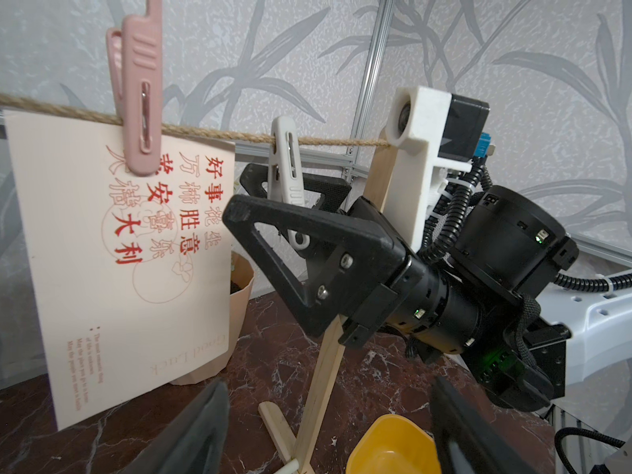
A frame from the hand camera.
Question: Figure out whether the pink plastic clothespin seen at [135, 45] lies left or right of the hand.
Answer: left

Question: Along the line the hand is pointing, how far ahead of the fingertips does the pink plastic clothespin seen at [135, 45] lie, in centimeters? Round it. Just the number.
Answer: 6

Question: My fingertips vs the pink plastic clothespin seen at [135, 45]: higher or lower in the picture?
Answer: lower

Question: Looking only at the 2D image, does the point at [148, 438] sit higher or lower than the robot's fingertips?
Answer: lower

